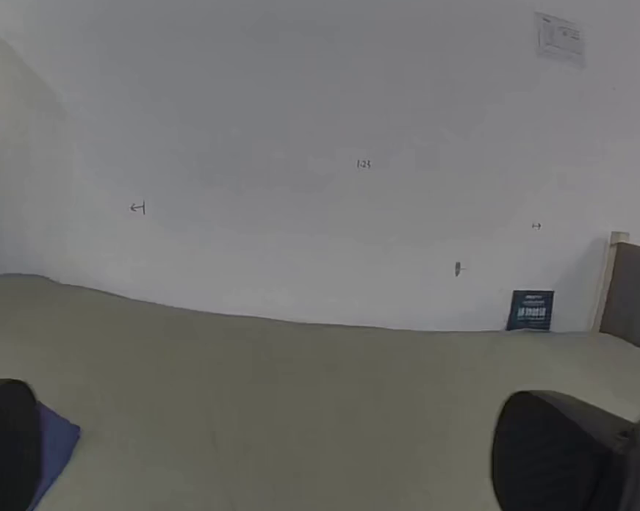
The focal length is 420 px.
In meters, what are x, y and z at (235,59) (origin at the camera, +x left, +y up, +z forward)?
(0.232, 0.553, 1.064)

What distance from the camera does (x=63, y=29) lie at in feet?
3.23

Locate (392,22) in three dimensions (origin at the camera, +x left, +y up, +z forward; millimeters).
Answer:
(-228, 675, 1083)

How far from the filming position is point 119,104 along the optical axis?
1.06m

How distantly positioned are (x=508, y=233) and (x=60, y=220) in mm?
1399

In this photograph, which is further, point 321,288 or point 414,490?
point 321,288

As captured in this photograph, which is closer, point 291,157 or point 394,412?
point 394,412

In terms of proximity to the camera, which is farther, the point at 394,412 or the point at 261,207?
the point at 261,207

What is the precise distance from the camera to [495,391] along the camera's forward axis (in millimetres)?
828

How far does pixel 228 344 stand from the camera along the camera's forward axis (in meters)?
0.94

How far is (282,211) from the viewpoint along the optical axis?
1.16m

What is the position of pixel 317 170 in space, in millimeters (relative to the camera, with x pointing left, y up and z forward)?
(7, 237, 1149)

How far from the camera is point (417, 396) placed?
31.49 inches

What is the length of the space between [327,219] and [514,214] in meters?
0.60

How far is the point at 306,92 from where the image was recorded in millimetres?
1103

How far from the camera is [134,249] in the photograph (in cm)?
114.4

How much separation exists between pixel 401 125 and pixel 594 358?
0.87m

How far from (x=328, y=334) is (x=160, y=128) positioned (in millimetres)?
740

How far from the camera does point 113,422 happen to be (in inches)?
22.02

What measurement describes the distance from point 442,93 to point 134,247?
1.02 metres

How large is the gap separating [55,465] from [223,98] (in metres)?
0.98

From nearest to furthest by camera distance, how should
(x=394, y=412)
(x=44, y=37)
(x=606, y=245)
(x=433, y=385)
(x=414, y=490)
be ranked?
(x=414, y=490)
(x=394, y=412)
(x=433, y=385)
(x=44, y=37)
(x=606, y=245)

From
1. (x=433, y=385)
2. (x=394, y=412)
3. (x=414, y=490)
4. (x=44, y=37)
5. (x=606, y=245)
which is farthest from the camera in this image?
(x=606, y=245)
